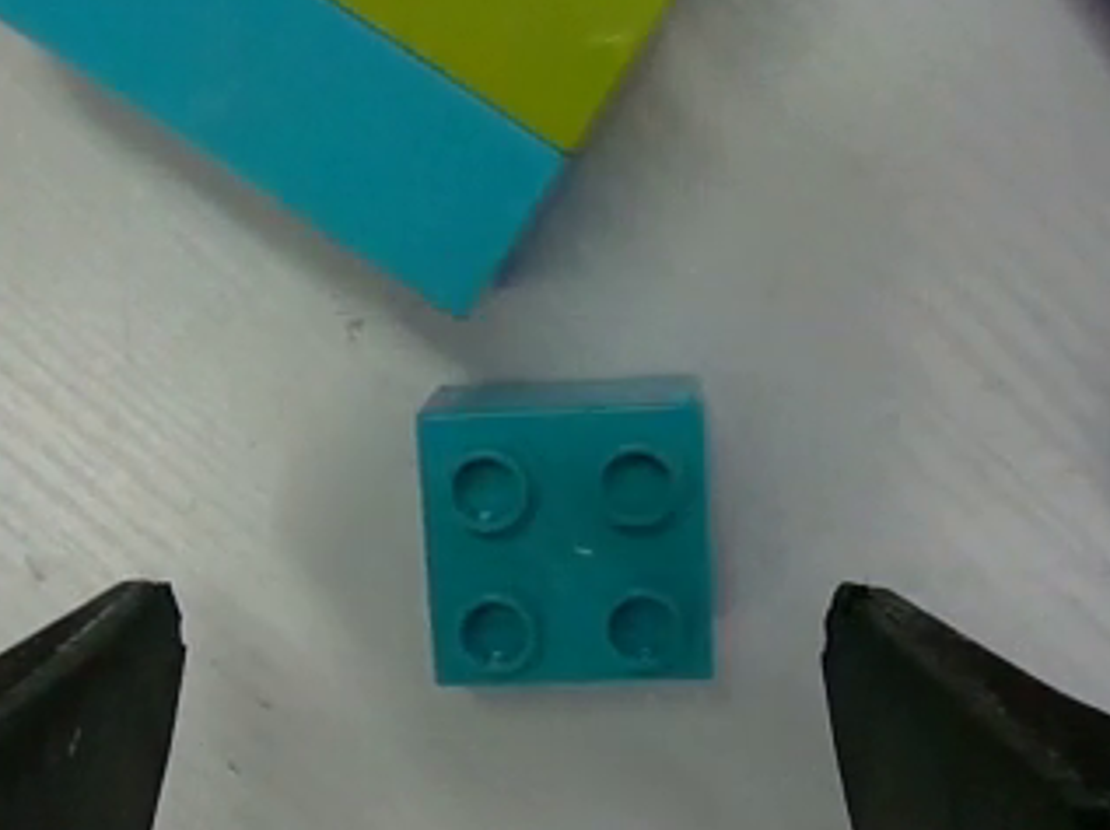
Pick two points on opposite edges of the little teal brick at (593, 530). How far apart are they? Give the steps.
Real size ≈ 3.0 cm
Edges: (425, 539), (709, 525)
Apparent size = √((709 - 425)² + (539 - 525)²) = 284 px
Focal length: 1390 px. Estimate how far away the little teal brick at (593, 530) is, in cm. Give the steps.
Depth = focal length · real size / apparent size = 1390 · 3.0 / 284 = 14.7 cm
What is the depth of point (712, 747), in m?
0.17
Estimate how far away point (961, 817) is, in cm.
10.5
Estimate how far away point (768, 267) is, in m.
0.16
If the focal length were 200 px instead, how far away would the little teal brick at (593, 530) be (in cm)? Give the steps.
Depth = focal length · real size / apparent size = 200 · 3.0 / 284 = 2.1 cm
